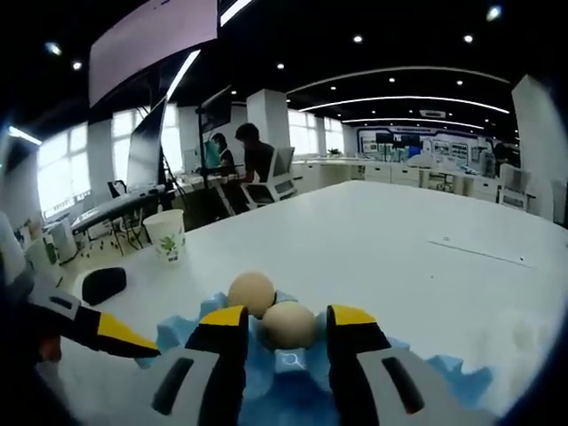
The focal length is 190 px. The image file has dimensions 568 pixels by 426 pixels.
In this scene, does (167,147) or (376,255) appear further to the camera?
(167,147)

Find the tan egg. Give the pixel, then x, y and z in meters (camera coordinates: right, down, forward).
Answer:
(287, 325), at (0.001, 0.064, 0.103)

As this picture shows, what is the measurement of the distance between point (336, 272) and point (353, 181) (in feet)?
2.562

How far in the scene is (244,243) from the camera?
33.9 cm

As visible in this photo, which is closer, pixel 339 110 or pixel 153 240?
pixel 153 240

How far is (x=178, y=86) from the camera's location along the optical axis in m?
2.726

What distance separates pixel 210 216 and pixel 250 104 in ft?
10.910

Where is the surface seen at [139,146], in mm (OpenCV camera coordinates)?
(-472, -236, 429)

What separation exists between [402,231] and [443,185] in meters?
5.270

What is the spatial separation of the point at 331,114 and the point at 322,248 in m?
6.403

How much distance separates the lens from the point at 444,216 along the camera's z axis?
1.213ft

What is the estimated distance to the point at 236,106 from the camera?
4.407m

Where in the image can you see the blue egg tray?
(446, 374)

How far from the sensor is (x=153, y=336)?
12.9cm

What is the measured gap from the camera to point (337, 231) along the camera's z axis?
0.358 m

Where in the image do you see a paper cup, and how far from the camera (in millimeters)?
(166, 234), 239 millimeters

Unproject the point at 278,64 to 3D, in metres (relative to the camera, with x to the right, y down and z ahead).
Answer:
(-0.153, -2.723, 2.433)

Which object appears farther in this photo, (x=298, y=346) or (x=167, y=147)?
(x=167, y=147)

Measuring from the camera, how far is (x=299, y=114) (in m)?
5.354

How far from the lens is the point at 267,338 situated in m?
0.104
